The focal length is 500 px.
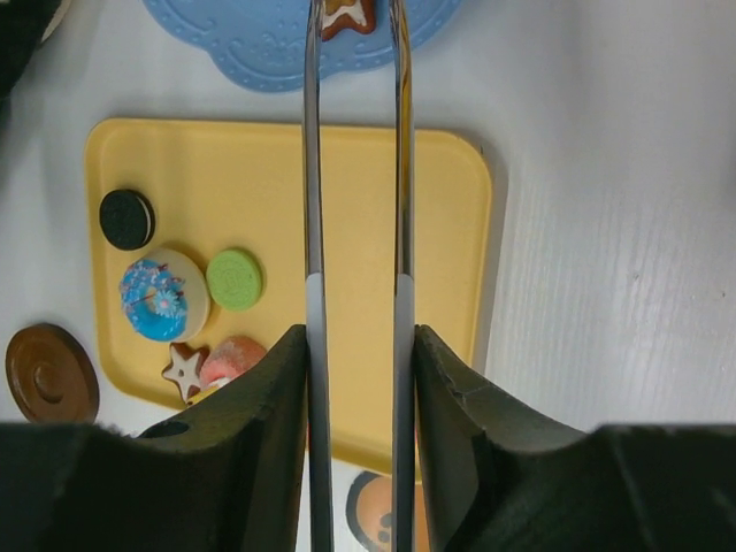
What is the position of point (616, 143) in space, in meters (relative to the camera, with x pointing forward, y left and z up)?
(0.251, -0.126, 0.067)

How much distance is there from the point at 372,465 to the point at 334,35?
27.3 cm

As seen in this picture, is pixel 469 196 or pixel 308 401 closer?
pixel 308 401

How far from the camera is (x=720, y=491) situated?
31 millimetres

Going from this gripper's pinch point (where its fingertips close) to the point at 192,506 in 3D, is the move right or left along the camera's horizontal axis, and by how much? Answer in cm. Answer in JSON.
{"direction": "left", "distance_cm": 1.6}

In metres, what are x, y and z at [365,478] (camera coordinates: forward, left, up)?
(0.350, 0.002, -0.143)

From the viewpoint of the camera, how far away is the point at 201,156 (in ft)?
1.140

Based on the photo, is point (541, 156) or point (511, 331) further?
point (511, 331)

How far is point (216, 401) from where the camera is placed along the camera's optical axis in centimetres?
8.8

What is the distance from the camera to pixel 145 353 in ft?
1.327

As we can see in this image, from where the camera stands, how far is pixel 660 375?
0.869 ft

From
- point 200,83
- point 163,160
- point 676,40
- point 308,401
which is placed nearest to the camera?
point 308,401

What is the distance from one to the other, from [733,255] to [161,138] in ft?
1.177

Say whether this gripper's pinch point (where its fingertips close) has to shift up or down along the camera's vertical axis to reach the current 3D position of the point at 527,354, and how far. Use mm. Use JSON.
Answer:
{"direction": "down", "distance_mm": 29}

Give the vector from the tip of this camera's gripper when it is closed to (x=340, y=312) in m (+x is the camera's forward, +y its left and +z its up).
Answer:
(0.180, 0.016, -0.007)

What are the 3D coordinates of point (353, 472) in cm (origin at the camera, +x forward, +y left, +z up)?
(35.3, 1.0, -14.0)

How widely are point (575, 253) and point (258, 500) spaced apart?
24.1 centimetres

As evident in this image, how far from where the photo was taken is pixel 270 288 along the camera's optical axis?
1.137 feet

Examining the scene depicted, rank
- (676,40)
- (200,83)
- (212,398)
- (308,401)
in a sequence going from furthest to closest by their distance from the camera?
(200,83), (676,40), (308,401), (212,398)

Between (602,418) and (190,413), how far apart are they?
0.263 metres

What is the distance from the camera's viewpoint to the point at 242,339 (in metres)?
0.359

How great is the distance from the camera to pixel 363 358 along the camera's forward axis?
32.9 centimetres

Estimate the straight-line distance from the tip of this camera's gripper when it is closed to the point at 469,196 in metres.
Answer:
0.159

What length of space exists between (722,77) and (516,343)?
0.541ft

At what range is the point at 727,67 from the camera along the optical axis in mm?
229

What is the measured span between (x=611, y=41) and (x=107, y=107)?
34.3 cm

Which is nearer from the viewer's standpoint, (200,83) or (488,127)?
(488,127)
